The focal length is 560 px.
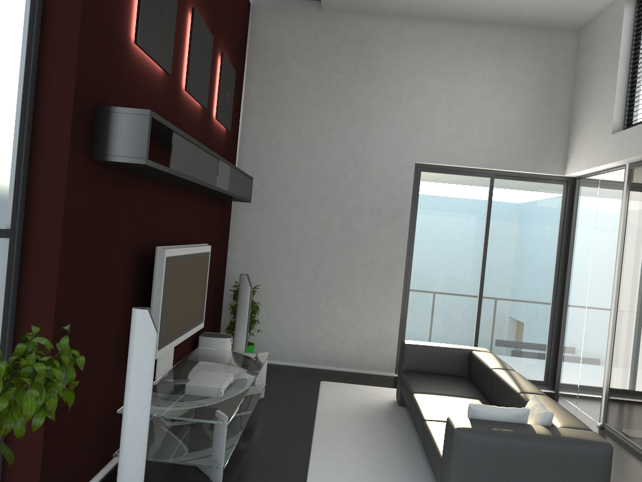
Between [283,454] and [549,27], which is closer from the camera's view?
[283,454]

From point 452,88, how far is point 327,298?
306cm

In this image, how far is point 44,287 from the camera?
9.24 ft

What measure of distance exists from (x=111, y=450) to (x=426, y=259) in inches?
176

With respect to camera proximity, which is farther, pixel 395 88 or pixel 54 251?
pixel 395 88

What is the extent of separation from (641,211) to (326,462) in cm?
379

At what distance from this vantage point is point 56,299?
2819 millimetres

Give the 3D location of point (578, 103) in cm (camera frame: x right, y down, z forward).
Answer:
(309, -164, 667)

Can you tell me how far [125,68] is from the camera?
3401mm

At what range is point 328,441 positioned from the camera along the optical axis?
4549mm

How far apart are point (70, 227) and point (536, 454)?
2.84m

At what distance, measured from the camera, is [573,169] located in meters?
6.65

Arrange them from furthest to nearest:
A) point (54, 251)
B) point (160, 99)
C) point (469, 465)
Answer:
point (160, 99) > point (469, 465) > point (54, 251)

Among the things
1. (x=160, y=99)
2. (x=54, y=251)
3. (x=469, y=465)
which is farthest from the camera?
(x=160, y=99)

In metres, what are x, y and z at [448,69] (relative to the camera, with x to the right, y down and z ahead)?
(1.59, -2.14, 6.94)

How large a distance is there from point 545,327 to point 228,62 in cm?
499

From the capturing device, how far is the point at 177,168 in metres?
3.66

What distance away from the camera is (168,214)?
4.50 m

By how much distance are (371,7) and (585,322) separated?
14.7 feet

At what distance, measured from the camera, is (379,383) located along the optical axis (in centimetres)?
656

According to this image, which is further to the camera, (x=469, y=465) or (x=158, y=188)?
(x=158, y=188)

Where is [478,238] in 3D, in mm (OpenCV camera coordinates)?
(1999, -28, 7050)

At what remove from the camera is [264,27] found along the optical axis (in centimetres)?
701
